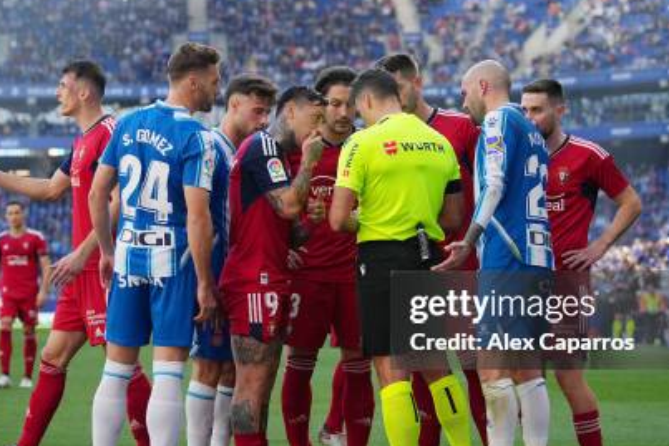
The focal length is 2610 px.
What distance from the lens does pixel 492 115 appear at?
14.0 meters

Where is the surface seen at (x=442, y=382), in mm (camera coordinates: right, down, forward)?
(562, 831, 13631)

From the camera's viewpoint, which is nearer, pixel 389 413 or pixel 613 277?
pixel 389 413

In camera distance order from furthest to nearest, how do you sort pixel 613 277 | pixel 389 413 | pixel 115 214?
pixel 613 277 → pixel 115 214 → pixel 389 413

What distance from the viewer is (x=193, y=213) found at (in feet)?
44.6

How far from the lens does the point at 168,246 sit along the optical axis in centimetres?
1388

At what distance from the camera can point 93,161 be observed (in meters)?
15.6

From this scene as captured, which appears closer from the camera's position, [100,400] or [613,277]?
[100,400]

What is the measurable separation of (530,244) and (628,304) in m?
37.7

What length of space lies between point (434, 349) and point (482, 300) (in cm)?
44

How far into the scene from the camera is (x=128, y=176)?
46.0 ft

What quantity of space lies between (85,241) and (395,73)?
2.13 m

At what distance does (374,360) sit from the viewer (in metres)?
13.8

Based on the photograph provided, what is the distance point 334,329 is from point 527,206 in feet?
7.96

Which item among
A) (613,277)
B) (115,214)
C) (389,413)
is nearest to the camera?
(389,413)

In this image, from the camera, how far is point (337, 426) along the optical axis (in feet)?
59.6

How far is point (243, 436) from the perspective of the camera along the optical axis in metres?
13.9

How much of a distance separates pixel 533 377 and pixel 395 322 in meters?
0.94

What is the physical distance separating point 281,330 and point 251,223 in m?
0.63

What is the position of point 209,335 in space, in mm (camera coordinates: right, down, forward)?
(-705, 639, 14785)

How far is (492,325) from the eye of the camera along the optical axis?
1377 cm

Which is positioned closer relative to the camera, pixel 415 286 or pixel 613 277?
pixel 415 286

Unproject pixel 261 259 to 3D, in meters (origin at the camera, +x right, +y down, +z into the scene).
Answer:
(-0.40, 0.20, 14.42)
